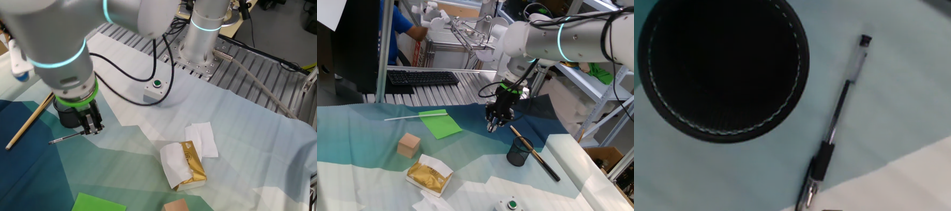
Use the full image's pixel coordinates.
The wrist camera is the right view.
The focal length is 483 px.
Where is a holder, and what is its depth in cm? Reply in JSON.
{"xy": [722, 56], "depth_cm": 34.8}
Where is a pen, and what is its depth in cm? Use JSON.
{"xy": [832, 129], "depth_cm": 36.6}
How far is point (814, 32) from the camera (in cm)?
35.3
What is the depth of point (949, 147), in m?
0.378
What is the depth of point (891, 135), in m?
0.372
